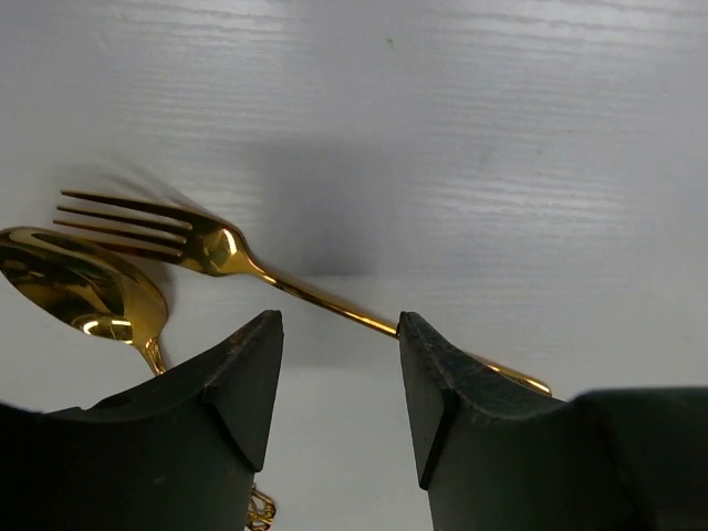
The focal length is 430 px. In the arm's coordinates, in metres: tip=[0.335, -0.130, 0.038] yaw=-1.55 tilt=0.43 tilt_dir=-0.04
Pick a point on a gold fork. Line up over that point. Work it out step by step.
Gold fork: pixel (190, 238)
Spot straight below the gripper: (340, 289)
Offset right in the image ≈ -0.053 m
Offset up in the image ≈ 0.024 m
Image right, in the arm's axes = (cos(yaw), sin(yaw)) = (cos(-1.55), sin(-1.55)) = (0.021, -1.000)
Image up, in the arm's axes = (-sin(yaw), cos(yaw)) = (1.000, 0.021)
Move = offset right * image right + offset up * image up = -0.053 * (0.021, -1.000) + 0.024 * (1.000, 0.021) = (0.023, 0.054) m
New position = tip + move = (0.335, -0.130) + (0.023, 0.054) = (0.358, -0.076) m
Distance to move = sqrt(0.023^2 + 0.054^2) = 0.059 m
Already lined up (within 0.02 m)? 0.059 >= 0.02, so no
